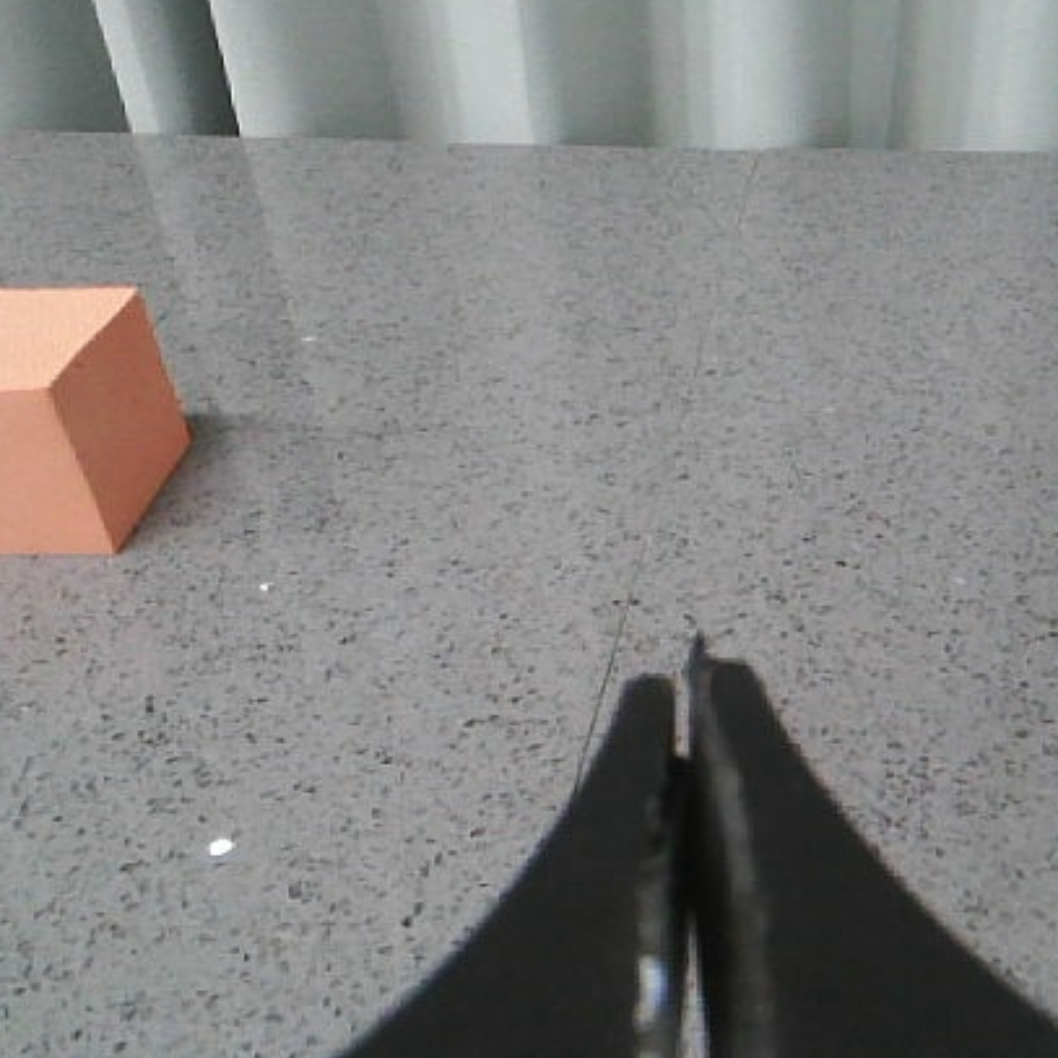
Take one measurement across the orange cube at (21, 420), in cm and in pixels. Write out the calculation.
Real span ≈ 8.3 cm
Edges: (19, 288), (24, 551)
Span in the image = √((24 - 19)² + (551 - 288)²) = 263 px
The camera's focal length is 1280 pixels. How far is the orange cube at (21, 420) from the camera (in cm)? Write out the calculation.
Depth = focal length · real span / span in the image = 1280 · 8.3 / 263 = 40.4 cm
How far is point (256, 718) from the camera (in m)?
0.337
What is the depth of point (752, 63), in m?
0.626
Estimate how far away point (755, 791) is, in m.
0.090
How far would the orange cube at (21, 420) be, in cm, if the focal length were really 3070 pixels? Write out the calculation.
Depth = focal length · real span / span in the image = 3070 · 8.3 / 263 = 96.9 cm
